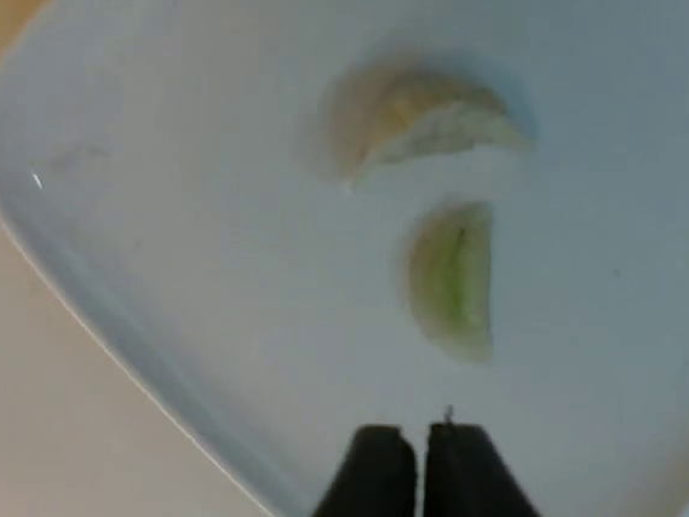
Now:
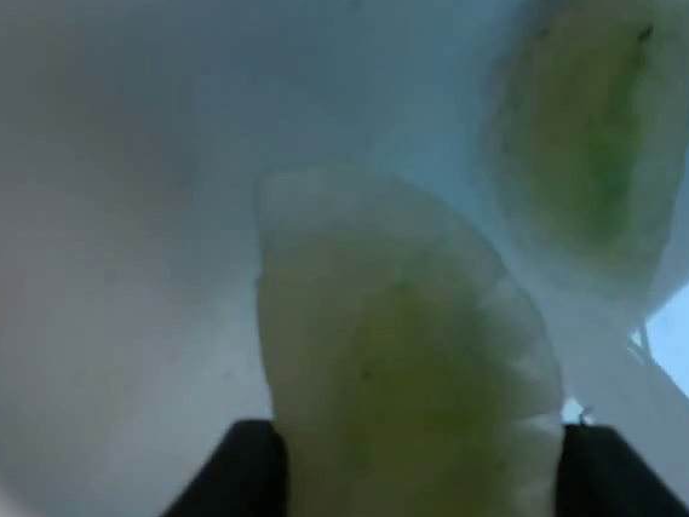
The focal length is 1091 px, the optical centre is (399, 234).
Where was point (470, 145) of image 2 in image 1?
[394, 290]
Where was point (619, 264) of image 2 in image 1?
[473, 341]
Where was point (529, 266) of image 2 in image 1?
[430, 346]
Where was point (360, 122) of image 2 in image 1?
[342, 282]
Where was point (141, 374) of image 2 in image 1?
[252, 400]
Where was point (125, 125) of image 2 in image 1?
[241, 289]
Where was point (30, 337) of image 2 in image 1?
[205, 383]
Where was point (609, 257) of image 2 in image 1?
[467, 338]
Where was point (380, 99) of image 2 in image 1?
[350, 272]
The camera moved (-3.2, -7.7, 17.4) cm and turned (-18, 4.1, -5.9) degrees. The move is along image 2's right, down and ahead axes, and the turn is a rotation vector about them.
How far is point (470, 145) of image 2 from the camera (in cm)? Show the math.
Same point in image 1: (394, 290)
Lens distortion: small
Without the rotation = (394, 290) rotated by (18, -4.1, 5.9) degrees = (326, -65)
Disparity in y = -65 - 145 = -210 px
Pixels from centre = -65 - 234 = -299 px
Depth = (focal length * move down - pixels from centre * move ahead) / disparity = (1091 * (-7.7) - (-299) * 17.4) / (-210) = (-8400.7 - (-5202.6)) / (-210) = -3198.1 / (-210) = 15.2 cm
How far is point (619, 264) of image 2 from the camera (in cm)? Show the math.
Same point in image 1: (473, 341)
Lens distortion: small
Without the rotation = (473, 341) rotated by (18, -4.1, 5.9) degrees = (401, -2)
Disparity in y = -2 - 264 = -266 px
Pixels from centre = -2 - 234 = -236 px
Depth = (focal length * move down - pixels from centre * move ahead) / disparity = (1091 * (-7.7) - (-236) * 17.4) / (-266) = (-8400.7 - (-4106.4)) / (-266) = -4294.3 / (-266) = 16.1 cm
